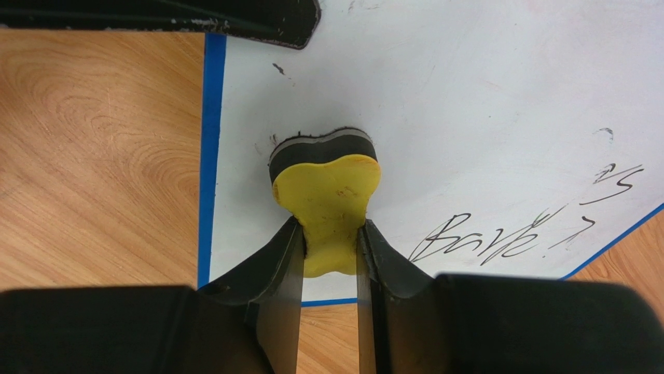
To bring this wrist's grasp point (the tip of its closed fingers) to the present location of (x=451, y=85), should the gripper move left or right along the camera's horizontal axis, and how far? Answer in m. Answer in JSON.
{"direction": "right", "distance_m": 0.046}

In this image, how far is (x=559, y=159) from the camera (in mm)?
168

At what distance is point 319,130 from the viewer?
12.3 cm

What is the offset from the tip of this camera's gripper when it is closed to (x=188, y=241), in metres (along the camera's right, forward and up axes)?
(-0.086, 0.058, -0.017)

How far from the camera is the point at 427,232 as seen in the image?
0.617 feet

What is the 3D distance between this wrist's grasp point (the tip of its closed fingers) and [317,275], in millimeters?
25

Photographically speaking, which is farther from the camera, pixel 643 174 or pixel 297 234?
pixel 643 174

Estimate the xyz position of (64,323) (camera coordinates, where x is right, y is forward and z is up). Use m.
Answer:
(-0.026, 0.032, -0.013)

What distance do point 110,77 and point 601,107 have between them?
0.801 ft

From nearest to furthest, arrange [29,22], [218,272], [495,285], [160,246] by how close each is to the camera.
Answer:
1. [495,285]
2. [29,22]
3. [218,272]
4. [160,246]

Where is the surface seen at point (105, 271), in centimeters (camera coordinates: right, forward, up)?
(-13.1, 19.5, -5.0)

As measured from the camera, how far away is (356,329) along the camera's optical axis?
0.26 metres

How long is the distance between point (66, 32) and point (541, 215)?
11.26 inches

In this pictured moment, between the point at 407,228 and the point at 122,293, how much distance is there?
160mm

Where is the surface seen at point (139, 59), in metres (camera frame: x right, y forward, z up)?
(-0.105, 0.185, 0.070)

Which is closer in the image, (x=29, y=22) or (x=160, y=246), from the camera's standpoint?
(x=29, y=22)

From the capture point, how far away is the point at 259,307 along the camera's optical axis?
0.06m

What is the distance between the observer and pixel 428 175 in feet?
0.51

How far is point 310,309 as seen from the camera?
24.3cm

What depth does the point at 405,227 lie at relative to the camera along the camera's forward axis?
0.590 ft

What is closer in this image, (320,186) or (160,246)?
(320,186)

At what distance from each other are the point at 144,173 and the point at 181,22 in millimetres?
145

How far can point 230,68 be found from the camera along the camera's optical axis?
10.3 cm

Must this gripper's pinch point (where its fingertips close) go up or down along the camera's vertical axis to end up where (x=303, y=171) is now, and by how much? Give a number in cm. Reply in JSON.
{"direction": "up", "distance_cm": 2.2}

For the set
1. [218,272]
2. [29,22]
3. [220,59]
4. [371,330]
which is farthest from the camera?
[218,272]

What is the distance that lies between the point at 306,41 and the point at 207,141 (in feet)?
0.17
